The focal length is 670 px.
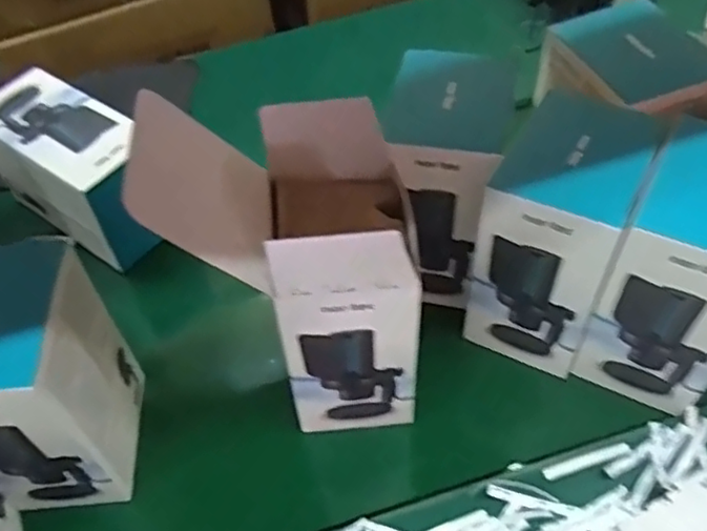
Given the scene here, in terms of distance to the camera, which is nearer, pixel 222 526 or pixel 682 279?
pixel 682 279

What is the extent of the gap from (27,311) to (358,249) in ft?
0.897

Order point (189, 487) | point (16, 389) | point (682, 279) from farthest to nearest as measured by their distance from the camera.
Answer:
point (189, 487) > point (682, 279) > point (16, 389)

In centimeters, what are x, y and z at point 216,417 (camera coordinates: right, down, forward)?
(-14.9, 16.7, 71.3)

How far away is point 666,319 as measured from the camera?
23.34 inches

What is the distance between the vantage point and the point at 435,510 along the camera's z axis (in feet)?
2.038

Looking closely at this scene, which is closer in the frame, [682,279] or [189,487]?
[682,279]

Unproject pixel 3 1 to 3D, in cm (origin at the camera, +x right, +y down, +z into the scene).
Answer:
(-55.5, -41.7, 104.4)

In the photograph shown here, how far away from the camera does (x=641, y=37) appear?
70.6 centimetres

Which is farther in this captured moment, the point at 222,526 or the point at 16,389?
the point at 222,526

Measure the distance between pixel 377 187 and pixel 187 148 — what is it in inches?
6.75

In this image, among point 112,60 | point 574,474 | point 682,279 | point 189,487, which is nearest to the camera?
point 682,279

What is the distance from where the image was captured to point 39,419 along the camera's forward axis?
1.683 feet

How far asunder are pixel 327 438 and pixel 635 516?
32.0 centimetres

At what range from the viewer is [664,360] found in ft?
2.079

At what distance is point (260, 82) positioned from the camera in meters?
1.118

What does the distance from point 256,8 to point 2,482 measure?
2.910ft

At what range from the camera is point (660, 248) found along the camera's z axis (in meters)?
0.542

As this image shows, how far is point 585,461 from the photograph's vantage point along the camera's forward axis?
0.653m

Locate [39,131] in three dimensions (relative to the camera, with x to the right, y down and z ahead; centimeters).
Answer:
(-38.2, -16.2, 79.6)

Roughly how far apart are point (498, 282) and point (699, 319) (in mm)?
172

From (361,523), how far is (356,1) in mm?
941

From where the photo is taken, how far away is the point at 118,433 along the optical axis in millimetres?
627
